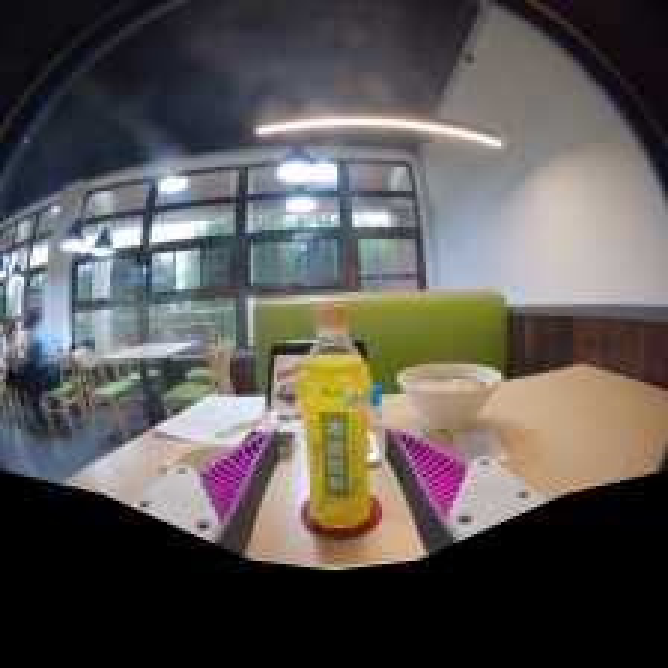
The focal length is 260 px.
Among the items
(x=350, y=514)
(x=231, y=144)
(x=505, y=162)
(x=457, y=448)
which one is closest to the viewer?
(x=350, y=514)

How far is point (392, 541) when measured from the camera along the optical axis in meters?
0.190

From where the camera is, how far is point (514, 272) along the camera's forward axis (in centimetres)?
152.0

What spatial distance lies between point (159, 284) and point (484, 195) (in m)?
3.848

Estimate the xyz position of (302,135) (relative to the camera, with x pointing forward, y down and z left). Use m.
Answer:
(2.624, -2.542, 0.426)

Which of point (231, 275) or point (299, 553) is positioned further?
point (231, 275)

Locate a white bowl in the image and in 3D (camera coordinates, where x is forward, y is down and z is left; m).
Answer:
[448, 392], at (0.357, 0.089, -0.169)

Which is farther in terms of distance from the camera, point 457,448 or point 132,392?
point 132,392

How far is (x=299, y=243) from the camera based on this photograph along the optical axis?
10.201ft

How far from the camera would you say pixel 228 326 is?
3099 mm

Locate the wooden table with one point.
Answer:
(568, 433)

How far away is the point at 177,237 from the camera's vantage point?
283.9 cm

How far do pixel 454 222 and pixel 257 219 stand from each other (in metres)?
2.346

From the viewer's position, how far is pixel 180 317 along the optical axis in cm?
298.4

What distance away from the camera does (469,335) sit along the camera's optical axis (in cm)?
122.1

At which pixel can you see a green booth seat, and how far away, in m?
(404, 323), 1.239 m

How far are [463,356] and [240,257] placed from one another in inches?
110.05

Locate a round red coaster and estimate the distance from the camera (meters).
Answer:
(338,535), 0.205 meters

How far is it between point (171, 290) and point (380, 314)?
2964mm

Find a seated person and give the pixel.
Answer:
[28,362]

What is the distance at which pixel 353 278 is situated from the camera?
319.1 cm

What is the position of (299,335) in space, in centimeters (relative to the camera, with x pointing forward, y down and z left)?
(121.4, 1.4, 16.8)
